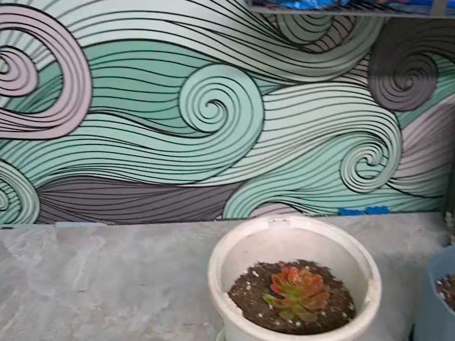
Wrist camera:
estimated width of the succulent at column 298, row 286	5.9 centimetres
